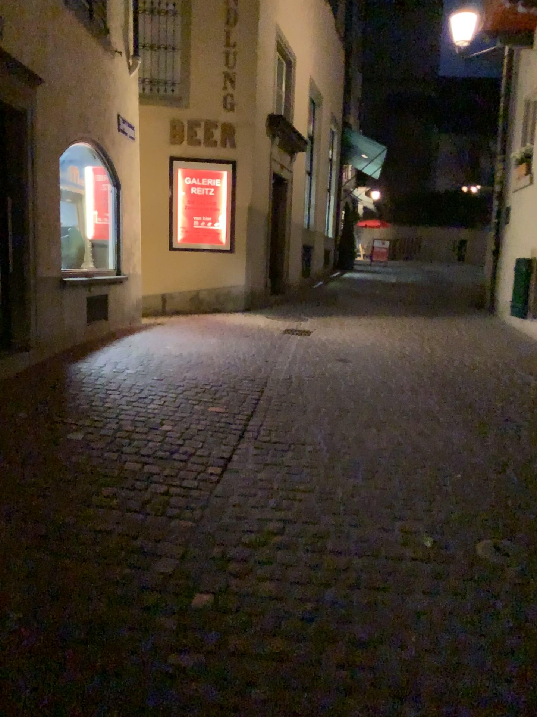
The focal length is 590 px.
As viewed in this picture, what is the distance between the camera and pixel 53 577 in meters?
2.13

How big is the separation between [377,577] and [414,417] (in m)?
2.13

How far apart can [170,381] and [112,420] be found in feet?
3.52

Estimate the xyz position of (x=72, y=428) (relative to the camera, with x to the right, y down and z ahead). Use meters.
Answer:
(-1.20, 0.48, 3.64)

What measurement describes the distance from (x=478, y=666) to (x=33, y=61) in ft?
16.4

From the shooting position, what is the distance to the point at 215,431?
3811 millimetres

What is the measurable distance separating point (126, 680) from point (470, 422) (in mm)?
3090

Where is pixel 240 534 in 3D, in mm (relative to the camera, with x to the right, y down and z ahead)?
(-117, 801, 2564)

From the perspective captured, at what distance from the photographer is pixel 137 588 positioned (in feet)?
7.08

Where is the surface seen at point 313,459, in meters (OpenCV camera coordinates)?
(0.27, 0.63, 3.45)

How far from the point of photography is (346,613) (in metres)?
2.05

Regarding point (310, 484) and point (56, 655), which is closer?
point (56, 655)

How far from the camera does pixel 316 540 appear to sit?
253cm

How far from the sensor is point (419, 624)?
6.53 feet

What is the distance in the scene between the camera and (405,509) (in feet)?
9.27

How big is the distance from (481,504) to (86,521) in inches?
73.1

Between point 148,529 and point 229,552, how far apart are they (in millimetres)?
390

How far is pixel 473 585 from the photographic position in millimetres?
2215

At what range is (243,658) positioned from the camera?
71.7 inches
